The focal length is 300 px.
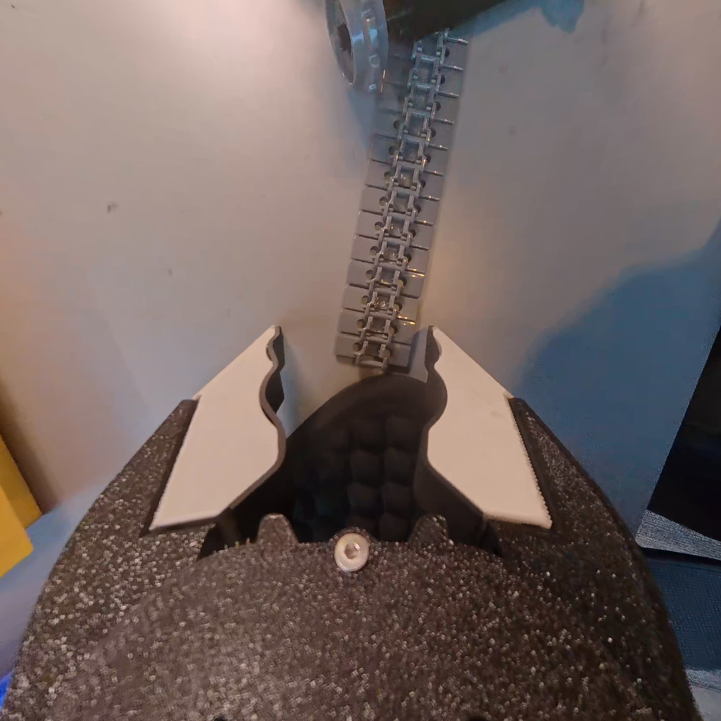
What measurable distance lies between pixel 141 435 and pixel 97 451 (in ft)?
0.074

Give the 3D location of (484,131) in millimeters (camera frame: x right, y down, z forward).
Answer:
(61, -114, 150)

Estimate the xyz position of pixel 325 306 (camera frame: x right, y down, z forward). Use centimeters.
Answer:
(-1.8, -2.7, 15.3)

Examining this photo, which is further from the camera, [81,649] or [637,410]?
[637,410]

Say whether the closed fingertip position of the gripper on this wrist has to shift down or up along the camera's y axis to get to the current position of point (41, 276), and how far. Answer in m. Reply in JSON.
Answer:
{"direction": "up", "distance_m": 0.025}

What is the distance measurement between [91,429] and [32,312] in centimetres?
6.2

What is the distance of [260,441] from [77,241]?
148mm

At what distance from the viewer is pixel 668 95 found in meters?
0.153

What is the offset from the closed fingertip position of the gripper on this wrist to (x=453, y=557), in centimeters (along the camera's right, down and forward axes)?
(1.6, 4.8, -10.1)

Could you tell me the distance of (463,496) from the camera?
0.065 m

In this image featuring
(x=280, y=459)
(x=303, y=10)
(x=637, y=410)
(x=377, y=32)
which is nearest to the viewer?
(x=280, y=459)

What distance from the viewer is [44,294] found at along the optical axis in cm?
14.4

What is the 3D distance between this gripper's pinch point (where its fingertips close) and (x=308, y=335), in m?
0.026

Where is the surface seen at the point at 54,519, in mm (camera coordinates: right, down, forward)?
(-155, 80, 153)

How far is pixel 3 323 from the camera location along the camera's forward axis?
0.472ft

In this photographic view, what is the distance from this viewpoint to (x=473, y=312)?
158 millimetres

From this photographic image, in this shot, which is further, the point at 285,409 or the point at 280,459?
the point at 285,409

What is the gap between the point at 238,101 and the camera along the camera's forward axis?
0.142 m

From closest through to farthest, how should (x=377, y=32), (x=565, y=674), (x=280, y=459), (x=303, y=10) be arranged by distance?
(x=565, y=674) → (x=280, y=459) → (x=377, y=32) → (x=303, y=10)

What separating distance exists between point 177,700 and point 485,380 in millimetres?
96

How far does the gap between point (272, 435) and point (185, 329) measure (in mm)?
101

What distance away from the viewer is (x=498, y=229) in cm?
15.5

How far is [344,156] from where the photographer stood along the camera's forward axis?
147 mm

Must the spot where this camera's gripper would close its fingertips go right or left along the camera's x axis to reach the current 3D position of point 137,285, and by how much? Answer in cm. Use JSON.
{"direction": "left", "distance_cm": 10.8}

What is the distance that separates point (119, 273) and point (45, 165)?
0.057 meters

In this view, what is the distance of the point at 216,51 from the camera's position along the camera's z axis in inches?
5.51

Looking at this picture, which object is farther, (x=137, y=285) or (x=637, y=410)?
(x=637, y=410)
